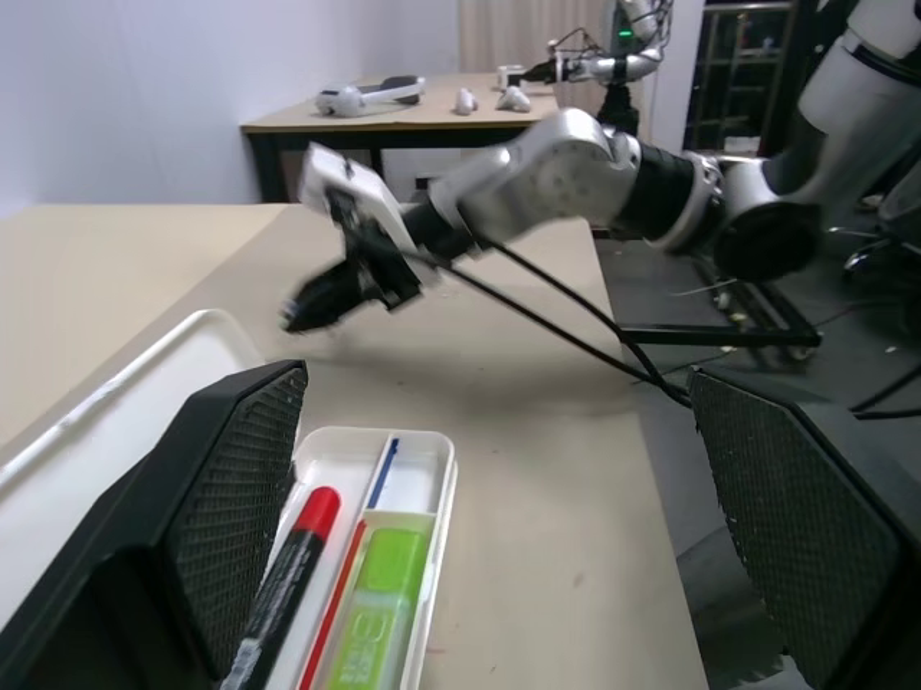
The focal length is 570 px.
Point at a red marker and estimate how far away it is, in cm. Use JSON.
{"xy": [279, 595], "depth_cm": 23.3}
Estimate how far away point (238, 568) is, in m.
0.073
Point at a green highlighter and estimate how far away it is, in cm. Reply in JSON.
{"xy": [379, 618], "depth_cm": 22.6}
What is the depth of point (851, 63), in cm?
31.2
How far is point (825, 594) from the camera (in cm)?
6.6
